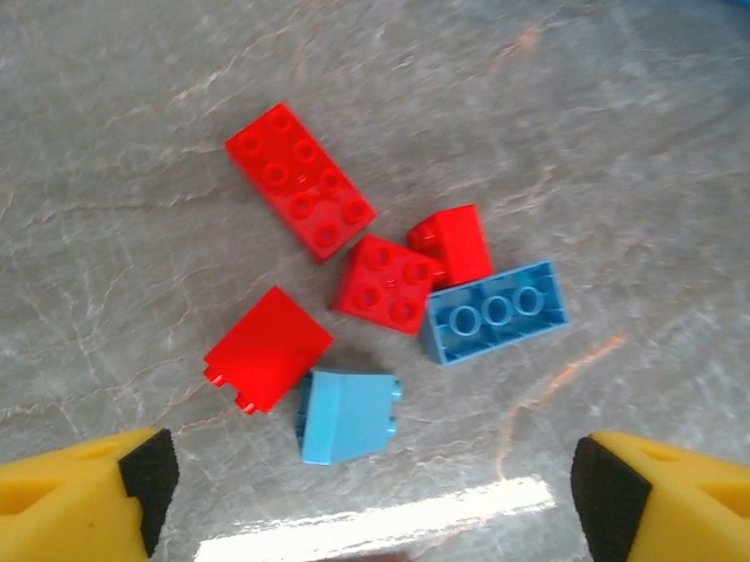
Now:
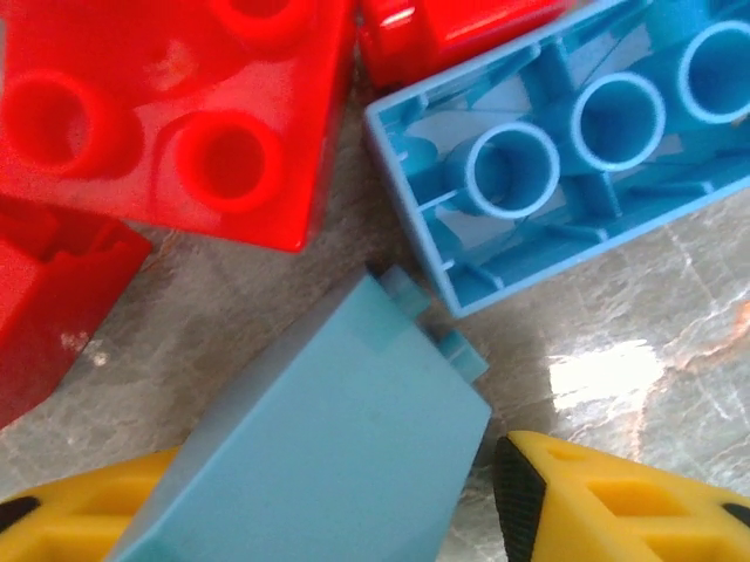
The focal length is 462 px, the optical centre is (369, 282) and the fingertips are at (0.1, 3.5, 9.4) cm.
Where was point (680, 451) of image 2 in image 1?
[526, 445]
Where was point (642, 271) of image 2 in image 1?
[511, 364]
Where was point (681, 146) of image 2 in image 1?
[518, 320]
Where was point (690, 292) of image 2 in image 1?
[529, 374]
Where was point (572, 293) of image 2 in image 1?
[485, 370]
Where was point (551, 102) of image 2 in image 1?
[477, 300]
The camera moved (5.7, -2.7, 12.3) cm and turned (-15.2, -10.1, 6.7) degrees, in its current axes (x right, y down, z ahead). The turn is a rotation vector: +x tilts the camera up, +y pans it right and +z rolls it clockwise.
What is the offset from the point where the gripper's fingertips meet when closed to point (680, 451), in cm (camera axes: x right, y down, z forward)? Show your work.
Match in image 1: (526, 445)
Lens distortion: small
Without the rotation = (526, 445) rotated by (15.2, 10.1, -6.7) degrees = (624, 299)
Disparity in y = 299 − 451 = -152 px
Pixels from centre = 299 − 282 = 17 px
Depth = (focal length × move down − pixels from centre × move ahead) ÷ disparity = (462 × (-2.7) − 17 × 12.3) ÷ (-152) = (-1247.4 − 209.1) ÷ (-152) = -1456.5 ÷ (-152) = 9.6 cm
Right of the camera = (x − centre x) × depth ÷ focal length = (680 − 369) × 9.6 ÷ 462 = 6.5 cm
Down from the camera = (y − centre y) × depth ÷ focal length = (451 − 282) × 9.6 ÷ 462 = 3.5 cm
From the fingertips = (right, down, depth) − fingertips = (6.5, 3.5, 9.6) − (0.1, 3.5, 9.4) = (6.4, 0.0, 0.2) cm
Would closing now pinch that exact spot? no
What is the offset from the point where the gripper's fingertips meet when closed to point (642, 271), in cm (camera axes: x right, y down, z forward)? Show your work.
Match in image 1: (511, 364)
Lens distortion: small
Without the rotation = (511, 364) rotated by (15.2, 10.1, -6.7) degrees = (607, 219)
Disparity in y = 219 − 271 = -52 px
Pixels from centre = 219 − 282 = -63 px
Depth = (focal length × move down − pixels from centre × move ahead) ÷ disparity = (462 × (-2.7) − (-63) × 12.3) ÷ (-52) = (-1247.4 − (-774.9)) ÷ (-52) = -472.5 ÷ (-52) = 9.1 cm
Right of the camera = (x − centre x) × depth ÷ focal length = (642 − 369) × 9.1 ÷ 462 = 5.4 cm
Down from the camera = (y − centre y) × depth ÷ focal length = (271 − 282) × 9.1 ÷ 462 = -0.2 cm
From the fingertips = (right, down, depth) − fingertips = (5.4, -0.2, 9.1) − (0.1, 3.5, 9.4) = (5.3, -3.7, -0.3) cm
Would closing now pinch that exact spot? no
